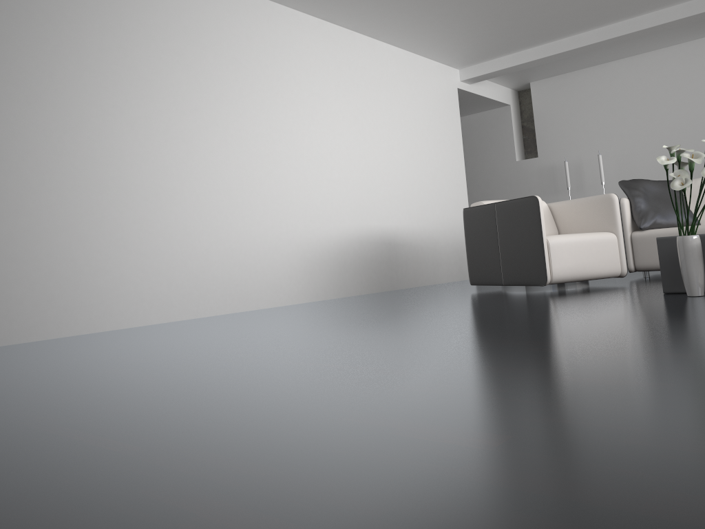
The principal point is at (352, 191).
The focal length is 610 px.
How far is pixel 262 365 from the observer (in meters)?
1.94

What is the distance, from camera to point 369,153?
19.0 feet

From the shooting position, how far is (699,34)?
670 cm

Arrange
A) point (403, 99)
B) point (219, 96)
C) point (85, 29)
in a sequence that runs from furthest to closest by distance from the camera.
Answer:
point (403, 99) → point (219, 96) → point (85, 29)

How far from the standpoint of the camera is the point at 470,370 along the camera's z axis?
62.9 inches

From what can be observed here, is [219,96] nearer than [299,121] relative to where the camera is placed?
Yes

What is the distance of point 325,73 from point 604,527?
198 inches

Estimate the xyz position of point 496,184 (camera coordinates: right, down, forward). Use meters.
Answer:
(1.99, -0.10, 8.40)

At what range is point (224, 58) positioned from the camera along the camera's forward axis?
15.0ft

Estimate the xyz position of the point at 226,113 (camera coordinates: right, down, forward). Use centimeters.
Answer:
(-94, -59, 453)

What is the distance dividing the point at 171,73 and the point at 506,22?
3344mm

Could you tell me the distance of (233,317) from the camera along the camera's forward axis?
3.98m

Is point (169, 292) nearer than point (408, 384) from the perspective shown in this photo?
No

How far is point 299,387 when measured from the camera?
1.55 m

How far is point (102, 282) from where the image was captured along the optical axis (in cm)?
365

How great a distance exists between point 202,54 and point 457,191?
3.54 metres

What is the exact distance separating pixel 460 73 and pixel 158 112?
424cm

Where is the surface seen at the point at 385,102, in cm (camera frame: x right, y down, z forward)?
(33, -89, 608)

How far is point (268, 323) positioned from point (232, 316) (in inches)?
30.2

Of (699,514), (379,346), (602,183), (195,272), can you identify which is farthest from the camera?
(602,183)

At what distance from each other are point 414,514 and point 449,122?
6.47 meters

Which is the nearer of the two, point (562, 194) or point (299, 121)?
point (299, 121)

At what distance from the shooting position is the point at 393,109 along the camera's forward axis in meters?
6.18
